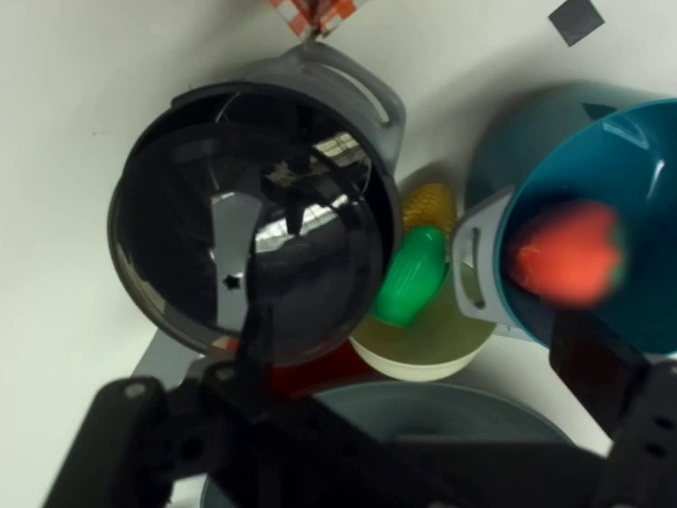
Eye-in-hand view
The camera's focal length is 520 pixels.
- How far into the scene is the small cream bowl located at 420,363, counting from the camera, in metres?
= 0.250
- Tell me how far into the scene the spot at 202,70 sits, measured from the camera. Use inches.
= 10.3
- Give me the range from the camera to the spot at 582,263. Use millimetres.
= 251
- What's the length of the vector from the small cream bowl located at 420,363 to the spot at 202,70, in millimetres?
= 183
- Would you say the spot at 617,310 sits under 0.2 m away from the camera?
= No
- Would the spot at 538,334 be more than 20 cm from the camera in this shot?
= Yes
